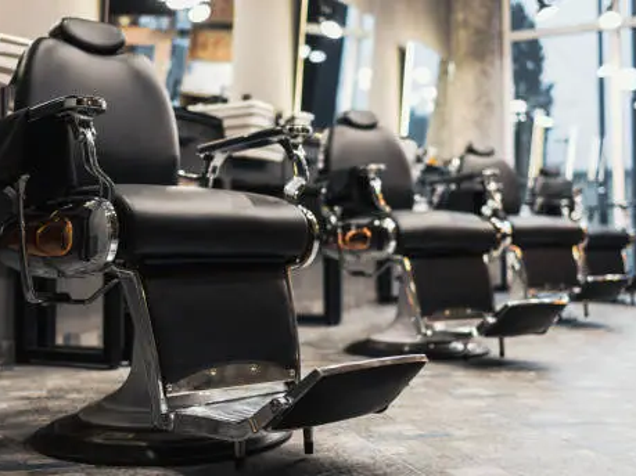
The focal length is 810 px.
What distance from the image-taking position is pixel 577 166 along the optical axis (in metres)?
7.60

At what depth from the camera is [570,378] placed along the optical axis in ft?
8.58

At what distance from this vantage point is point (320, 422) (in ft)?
4.69

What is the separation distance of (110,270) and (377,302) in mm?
4281

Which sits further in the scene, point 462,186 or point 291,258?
point 462,186

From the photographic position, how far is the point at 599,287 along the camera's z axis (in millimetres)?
4293

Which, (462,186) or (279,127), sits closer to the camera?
(279,127)

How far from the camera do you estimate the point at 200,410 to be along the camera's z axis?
59.9 inches

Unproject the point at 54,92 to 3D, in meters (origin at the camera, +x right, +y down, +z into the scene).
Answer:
(-0.61, -0.34, 1.88)

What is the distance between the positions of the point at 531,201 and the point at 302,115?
201 cm

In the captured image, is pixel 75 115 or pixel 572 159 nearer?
pixel 75 115

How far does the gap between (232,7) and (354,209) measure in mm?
1789

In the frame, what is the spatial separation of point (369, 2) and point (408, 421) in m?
4.48

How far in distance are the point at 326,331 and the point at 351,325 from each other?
285 mm

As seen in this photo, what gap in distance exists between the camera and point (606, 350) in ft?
10.8

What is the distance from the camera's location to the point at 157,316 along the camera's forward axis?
5.08ft

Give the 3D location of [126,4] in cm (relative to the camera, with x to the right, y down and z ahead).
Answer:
(-85, -104, 360)

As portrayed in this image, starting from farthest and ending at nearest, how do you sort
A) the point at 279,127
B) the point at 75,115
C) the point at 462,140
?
the point at 462,140 → the point at 279,127 → the point at 75,115

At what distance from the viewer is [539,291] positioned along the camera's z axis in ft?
13.2

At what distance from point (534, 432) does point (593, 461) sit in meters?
0.26

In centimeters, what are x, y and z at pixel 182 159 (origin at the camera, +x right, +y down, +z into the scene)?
(-52, -30, 309)

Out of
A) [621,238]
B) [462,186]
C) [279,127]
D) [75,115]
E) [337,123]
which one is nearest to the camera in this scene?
[75,115]

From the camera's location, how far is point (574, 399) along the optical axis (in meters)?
2.27
